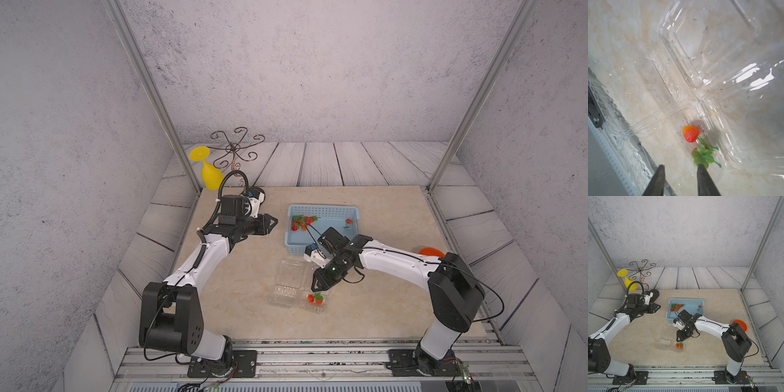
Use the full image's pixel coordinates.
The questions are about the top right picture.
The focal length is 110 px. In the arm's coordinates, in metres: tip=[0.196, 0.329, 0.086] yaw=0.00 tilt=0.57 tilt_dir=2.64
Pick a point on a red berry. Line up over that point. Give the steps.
Red berry: at (690, 133)
Spot straight below the gripper: (707, 131)
Error right in the image ≈ -0.017 m
Error up in the image ≈ 0.000 m
Image right, in the arm's axes = (cos(yaw), sin(yaw)) = (cos(0.00), sin(0.00)) = (1.000, 0.000)
Image up, in the arm's axes = (-sin(yaw), cos(yaw)) = (0.000, 1.000)
Move = error right * image right + error up * image up = -0.017 * (1.000, 0.000) + 0.000 * (0.000, 1.000) = (-0.017, 0.000) m
Target = tip + move = (0.196, 0.329) + (-0.017, 0.000) = (0.179, 0.329) m
Length of the move = sqrt((-0.017)^2 + 0.000^2) = 0.017 m
Already lined up (within 0.02 m)? 0.017 < 0.02, so yes
